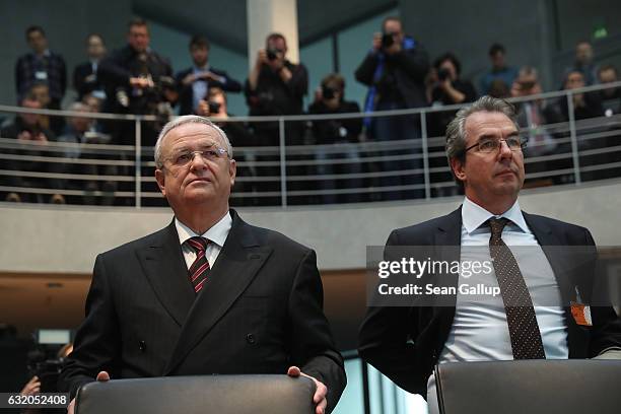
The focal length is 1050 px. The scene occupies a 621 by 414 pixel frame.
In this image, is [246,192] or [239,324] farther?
[246,192]

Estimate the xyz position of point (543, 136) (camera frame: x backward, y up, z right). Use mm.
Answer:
(-8727, 587, 1938)

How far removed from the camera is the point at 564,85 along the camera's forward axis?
880cm

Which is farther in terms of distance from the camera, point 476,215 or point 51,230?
point 51,230

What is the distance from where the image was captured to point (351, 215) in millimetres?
9094

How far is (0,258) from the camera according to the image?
853 cm

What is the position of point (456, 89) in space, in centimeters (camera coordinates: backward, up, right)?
(-864, 97, 120)

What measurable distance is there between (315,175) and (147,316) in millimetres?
6898

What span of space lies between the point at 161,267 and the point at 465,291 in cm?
88

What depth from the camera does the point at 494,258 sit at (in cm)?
308

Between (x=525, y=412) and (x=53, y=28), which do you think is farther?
(x=53, y=28)

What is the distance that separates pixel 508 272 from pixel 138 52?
5.68 m

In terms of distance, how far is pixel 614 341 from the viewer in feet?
10.0

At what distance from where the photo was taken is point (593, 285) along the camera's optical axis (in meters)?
3.08

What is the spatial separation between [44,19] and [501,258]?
1107 cm

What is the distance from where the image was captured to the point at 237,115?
43.2 ft

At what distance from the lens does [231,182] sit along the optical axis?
3.18m

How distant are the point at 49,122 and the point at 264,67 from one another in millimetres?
1931

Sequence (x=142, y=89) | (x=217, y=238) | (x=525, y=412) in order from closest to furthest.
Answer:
(x=525, y=412), (x=217, y=238), (x=142, y=89)

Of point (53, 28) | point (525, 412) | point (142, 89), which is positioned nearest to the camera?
point (525, 412)

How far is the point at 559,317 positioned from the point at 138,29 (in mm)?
5779

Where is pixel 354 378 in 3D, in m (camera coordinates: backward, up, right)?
(-12.61, -2.07, 0.53)

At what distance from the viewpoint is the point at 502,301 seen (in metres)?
3.01
